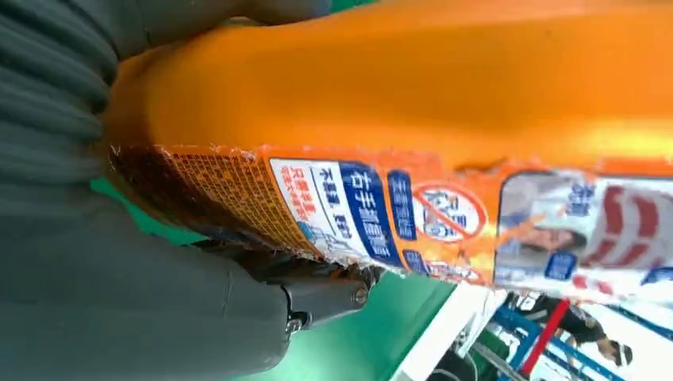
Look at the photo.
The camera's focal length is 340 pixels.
Judging by eye, point (482, 352) is 2.14 m from the camera.
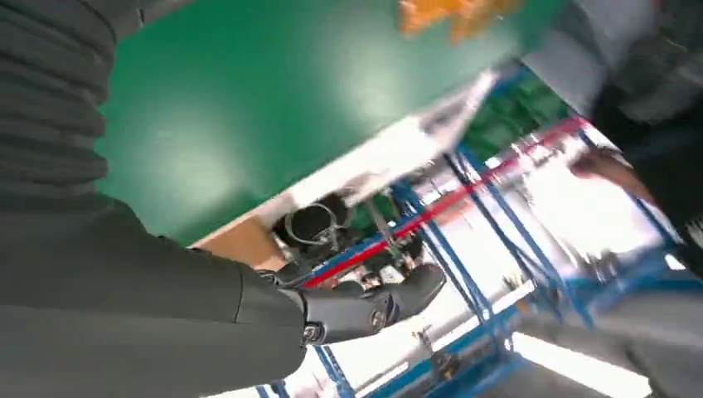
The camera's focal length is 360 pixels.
Judging by eye, point (154, 217) is 0.62 m from the camera.
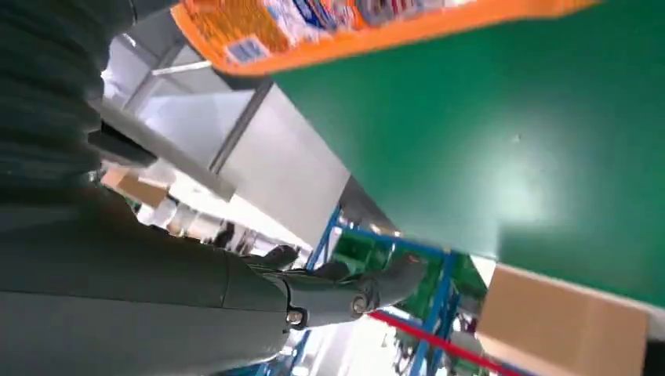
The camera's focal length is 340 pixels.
Judging by eye, point (612, 302) is 0.46 m from the camera.
